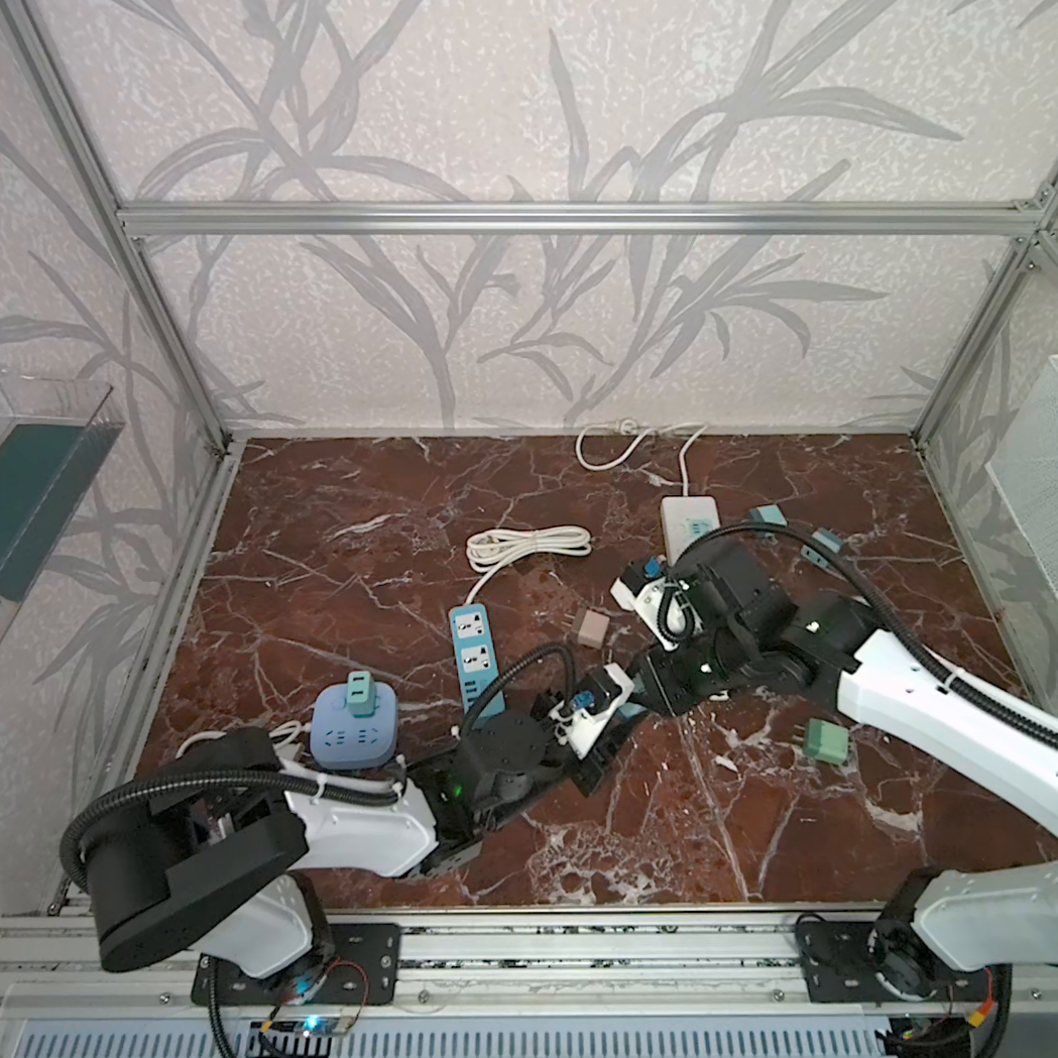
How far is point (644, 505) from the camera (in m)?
1.16
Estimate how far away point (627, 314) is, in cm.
112.0
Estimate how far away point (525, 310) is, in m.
1.11
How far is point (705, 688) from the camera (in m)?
0.68
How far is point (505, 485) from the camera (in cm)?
119.5
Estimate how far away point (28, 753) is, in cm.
83.6
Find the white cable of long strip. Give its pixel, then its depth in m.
(700, 428), 1.256 m
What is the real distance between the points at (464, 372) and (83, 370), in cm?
52.7
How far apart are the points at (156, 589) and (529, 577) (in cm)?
56.3
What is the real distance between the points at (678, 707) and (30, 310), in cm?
83.2
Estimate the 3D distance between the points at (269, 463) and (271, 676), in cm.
39.4
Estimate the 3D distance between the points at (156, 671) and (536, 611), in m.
0.52
